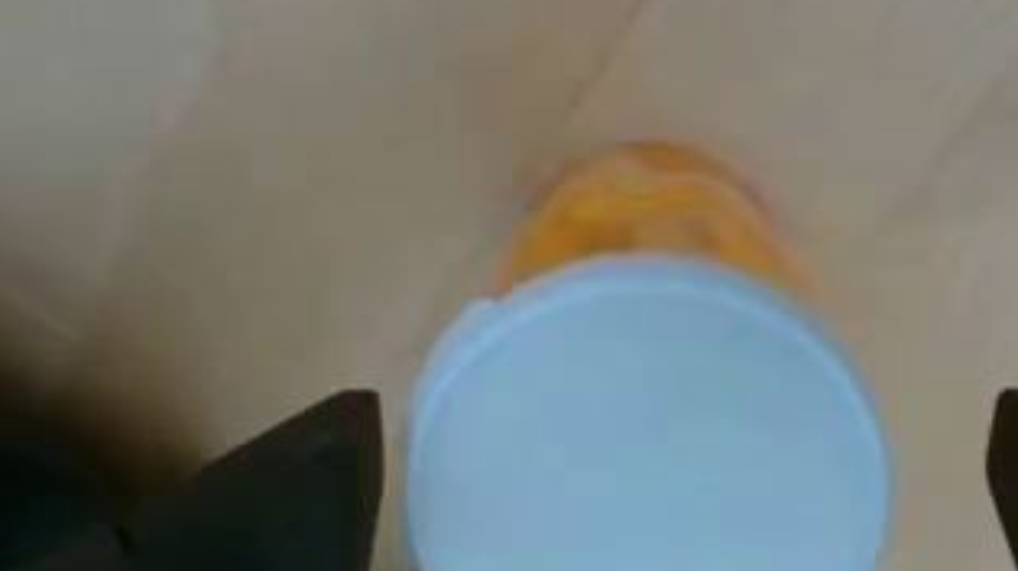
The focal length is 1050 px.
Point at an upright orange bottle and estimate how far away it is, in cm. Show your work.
Location: (646, 429)
Opposite edges: (416, 554), (829, 336)
Span in pixels = sqrt((829 - 416)^2 + (554 - 336)^2) = 467 px
Physical span: about 4.1 cm
Distance = focal length * physical span / span in pixels = 1050 * 4.1 / 467 = 9.2 cm
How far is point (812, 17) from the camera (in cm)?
14.4
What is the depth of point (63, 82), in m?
0.154
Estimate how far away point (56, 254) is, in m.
0.164
